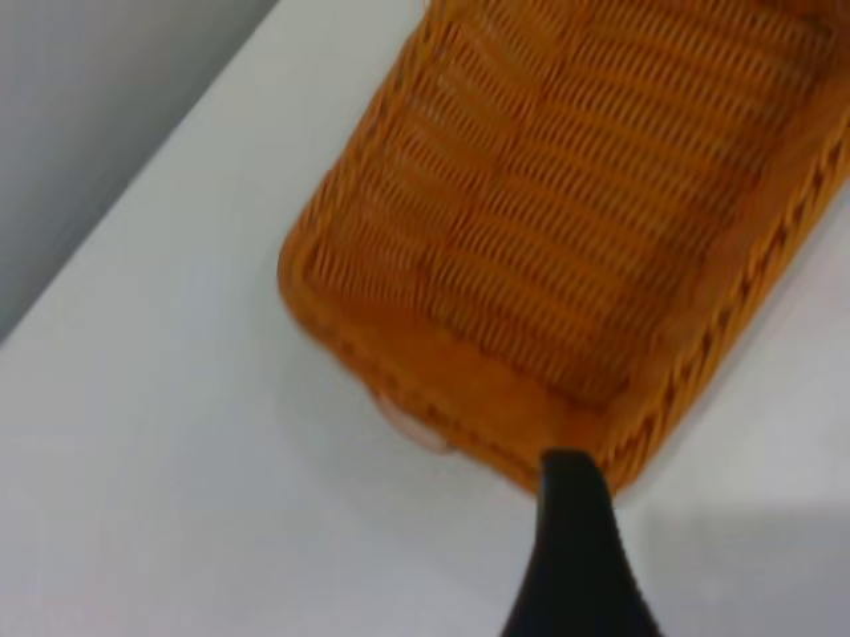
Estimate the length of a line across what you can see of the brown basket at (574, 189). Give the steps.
Physical size ≈ 20.3 cm
Opposite edges: (397, 62), (763, 296)
Size in the image = sqrt((763 - 397)^2 + (296 - 62)^2) = 434 px
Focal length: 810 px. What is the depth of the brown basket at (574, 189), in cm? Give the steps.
Depth = focal length * physical size / size in the image = 810 * 20.3 / 434 = 37.9 cm
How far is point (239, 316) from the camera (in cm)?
48.9
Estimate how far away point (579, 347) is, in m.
0.402
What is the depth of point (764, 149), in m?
0.389
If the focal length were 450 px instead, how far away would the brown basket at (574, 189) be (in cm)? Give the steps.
Depth = focal length * physical size / size in the image = 450 * 20.3 / 434 = 21.0 cm
